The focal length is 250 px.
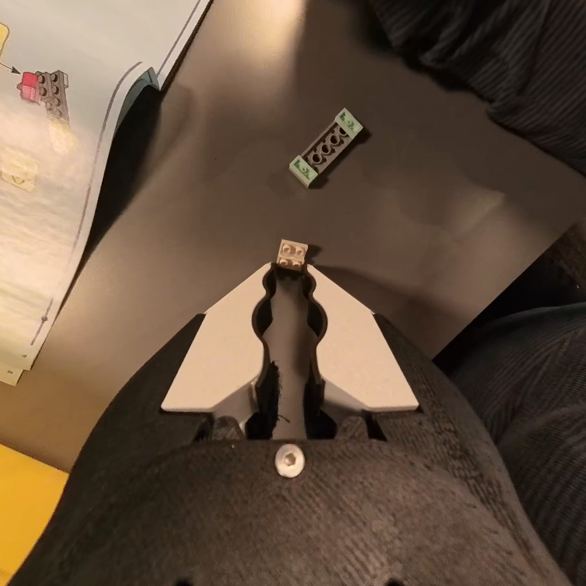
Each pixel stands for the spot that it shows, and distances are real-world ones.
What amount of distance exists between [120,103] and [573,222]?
0.956ft

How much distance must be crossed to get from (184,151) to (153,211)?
4.0cm

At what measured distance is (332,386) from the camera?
69mm

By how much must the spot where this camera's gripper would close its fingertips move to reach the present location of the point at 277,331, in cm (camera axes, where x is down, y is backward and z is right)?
(4.0, -0.4, -1.0)

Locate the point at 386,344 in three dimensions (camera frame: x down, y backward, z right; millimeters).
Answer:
(17, -83, 32)

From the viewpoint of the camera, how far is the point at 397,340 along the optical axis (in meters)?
0.084

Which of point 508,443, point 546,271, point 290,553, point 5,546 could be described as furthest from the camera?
point 546,271

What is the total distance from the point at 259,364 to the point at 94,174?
13.6 cm

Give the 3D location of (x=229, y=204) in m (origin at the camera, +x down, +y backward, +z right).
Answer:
(-0.054, -0.150, -0.039)

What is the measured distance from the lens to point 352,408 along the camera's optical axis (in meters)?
0.066

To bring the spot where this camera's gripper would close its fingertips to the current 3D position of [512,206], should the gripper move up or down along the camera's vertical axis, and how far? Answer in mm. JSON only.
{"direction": "up", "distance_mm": 45}

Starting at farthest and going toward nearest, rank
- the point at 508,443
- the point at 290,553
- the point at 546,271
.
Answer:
the point at 546,271, the point at 508,443, the point at 290,553

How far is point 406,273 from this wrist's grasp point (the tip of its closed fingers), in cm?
7.6

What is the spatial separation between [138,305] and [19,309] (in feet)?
0.208

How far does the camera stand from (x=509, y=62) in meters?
0.131

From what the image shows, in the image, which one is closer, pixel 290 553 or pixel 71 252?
pixel 290 553

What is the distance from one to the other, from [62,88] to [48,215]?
0.062 meters

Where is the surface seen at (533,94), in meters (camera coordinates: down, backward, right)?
(-0.112, -0.139, 0.136)

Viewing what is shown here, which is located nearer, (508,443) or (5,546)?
(5,546)

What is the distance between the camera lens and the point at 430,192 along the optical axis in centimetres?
16.3

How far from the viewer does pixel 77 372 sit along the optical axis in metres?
0.144

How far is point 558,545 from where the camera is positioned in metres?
0.123

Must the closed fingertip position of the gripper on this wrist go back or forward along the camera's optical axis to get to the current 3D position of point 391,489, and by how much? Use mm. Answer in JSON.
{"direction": "back", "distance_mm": 106}

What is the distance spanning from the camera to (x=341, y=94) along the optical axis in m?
0.154

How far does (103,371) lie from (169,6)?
215 mm

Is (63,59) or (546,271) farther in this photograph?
(546,271)

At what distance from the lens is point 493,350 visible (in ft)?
0.763
